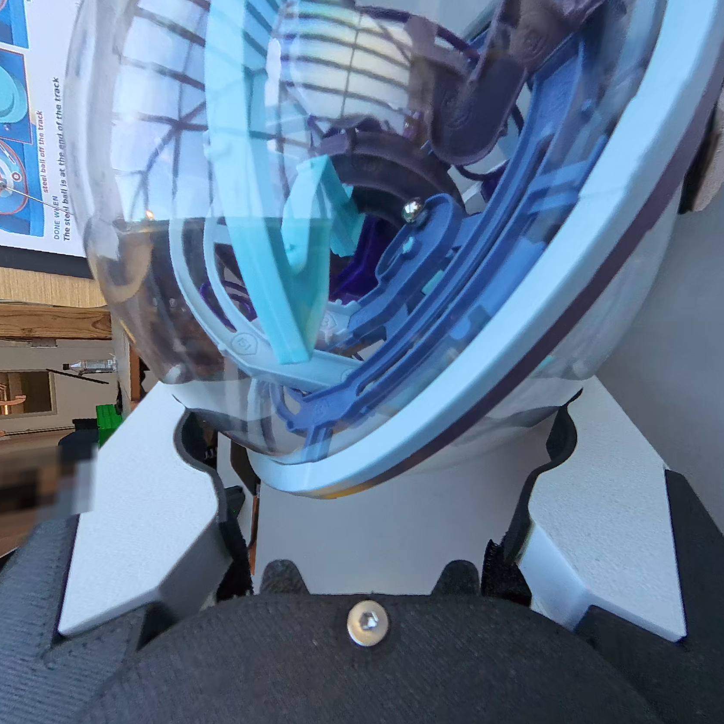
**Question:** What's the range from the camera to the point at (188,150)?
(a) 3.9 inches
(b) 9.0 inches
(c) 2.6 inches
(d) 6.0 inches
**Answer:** c

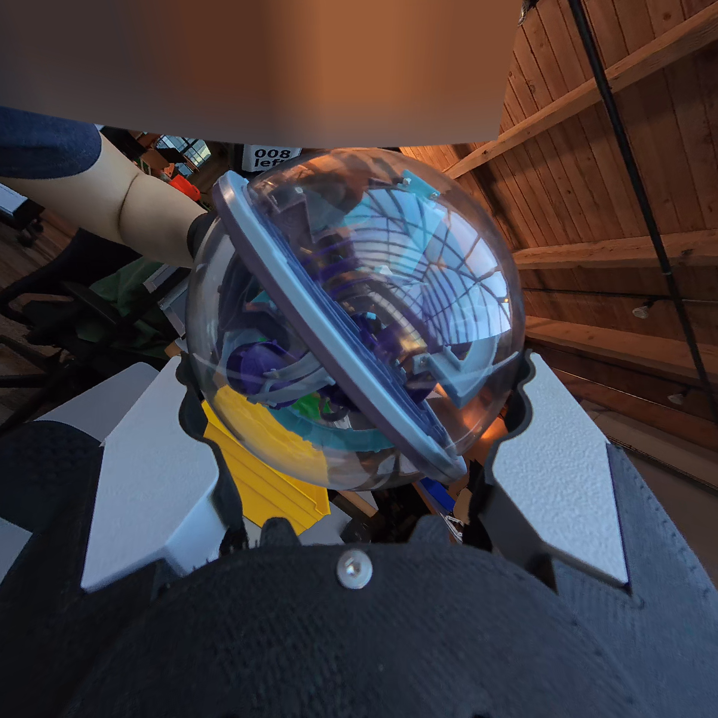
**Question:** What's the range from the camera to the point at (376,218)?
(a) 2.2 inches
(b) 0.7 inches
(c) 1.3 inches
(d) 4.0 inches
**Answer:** d

